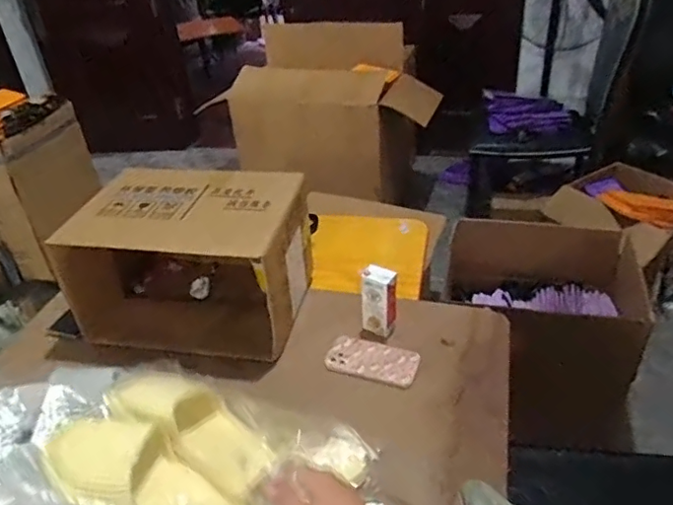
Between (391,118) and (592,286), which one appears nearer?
(592,286)

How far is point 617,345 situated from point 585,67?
4.124 feet

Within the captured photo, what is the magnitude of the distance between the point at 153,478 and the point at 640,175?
1985 millimetres

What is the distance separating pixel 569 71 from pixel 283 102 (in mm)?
1067

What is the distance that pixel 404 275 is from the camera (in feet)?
4.32

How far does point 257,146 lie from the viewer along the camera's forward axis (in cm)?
212.3

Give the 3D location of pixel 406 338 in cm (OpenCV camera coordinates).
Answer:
(12.6, 15.5, 100.0)

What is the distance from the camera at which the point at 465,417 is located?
88.3cm

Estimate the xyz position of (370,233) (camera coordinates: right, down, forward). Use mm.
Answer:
(83, -47, 1343)

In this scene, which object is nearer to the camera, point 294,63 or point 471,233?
point 471,233

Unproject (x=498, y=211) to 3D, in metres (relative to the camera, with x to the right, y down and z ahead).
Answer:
(0.611, -0.155, 2.100)

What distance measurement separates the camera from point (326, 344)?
1026mm

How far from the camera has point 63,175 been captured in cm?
192.6

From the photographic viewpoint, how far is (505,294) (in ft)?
4.95

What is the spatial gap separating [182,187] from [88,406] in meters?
0.44

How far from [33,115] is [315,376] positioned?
144.4 cm

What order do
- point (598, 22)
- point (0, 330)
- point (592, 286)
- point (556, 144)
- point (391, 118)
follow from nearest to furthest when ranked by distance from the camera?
point (0, 330)
point (592, 286)
point (598, 22)
point (556, 144)
point (391, 118)

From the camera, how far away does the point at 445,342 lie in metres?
1.00

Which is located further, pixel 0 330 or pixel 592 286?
pixel 592 286

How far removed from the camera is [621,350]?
44.90 inches

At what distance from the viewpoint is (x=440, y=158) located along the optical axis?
2342 millimetres

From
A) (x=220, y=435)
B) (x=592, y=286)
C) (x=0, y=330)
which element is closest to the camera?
(x=220, y=435)

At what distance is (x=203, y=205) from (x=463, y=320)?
0.53 metres
